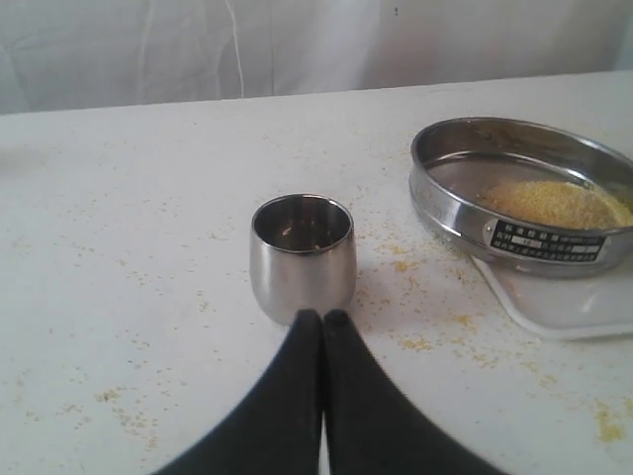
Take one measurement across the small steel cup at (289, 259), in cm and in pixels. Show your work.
Real span ≈ 6.7 cm
Edges: (250, 259), (355, 259)
Apparent span = 355 - 250 = 105 px
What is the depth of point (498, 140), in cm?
52.3
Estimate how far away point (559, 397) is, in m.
0.29
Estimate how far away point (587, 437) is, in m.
0.27
